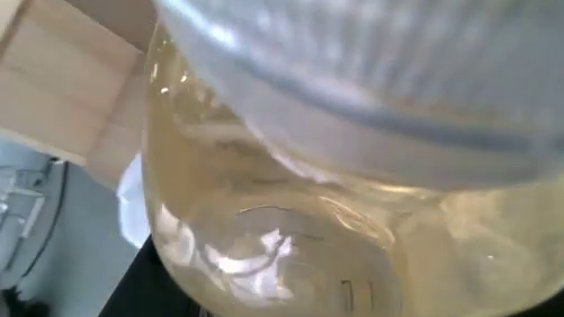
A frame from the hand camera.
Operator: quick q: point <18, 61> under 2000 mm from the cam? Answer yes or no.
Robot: yes
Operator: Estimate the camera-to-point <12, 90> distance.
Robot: 756 mm
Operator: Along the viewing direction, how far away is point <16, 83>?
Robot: 758 mm
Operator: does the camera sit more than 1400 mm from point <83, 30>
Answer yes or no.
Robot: no
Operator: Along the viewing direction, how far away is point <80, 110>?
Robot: 849 mm
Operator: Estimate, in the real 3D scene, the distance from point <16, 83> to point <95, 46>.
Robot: 175 mm
